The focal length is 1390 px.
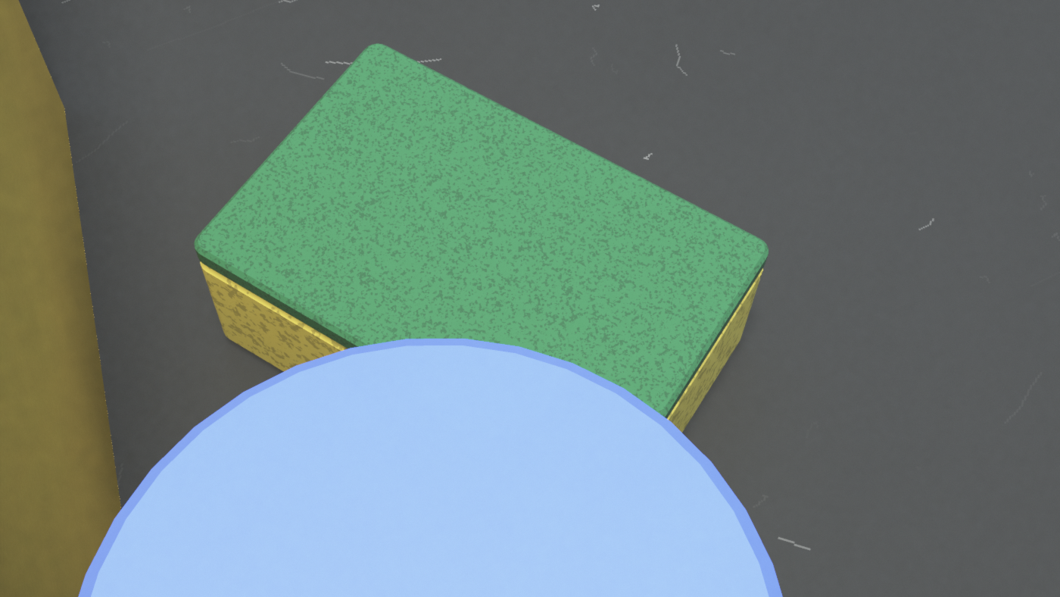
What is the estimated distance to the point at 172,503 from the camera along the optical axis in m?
0.154

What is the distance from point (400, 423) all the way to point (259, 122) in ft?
0.723

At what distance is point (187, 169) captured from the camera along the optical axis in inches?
14.00

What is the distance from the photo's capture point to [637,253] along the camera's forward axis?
0.298m

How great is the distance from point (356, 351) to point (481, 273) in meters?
0.131

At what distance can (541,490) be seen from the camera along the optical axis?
0.510 ft

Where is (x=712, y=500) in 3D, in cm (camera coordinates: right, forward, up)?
(2.0, 15.5, -2.3)

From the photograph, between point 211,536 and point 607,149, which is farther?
point 607,149

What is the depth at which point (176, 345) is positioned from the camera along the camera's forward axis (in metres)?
0.330

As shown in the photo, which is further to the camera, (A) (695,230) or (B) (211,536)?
(A) (695,230)

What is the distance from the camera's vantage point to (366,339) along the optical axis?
286 mm

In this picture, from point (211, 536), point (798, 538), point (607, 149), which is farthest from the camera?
point (607, 149)

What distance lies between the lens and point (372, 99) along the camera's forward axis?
1.040ft

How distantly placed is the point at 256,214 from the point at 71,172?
0.251ft

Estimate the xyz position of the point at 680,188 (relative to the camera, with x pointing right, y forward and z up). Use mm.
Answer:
(38, 356, 28)

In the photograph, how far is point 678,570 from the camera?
0.151 meters

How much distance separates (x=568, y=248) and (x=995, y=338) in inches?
4.44
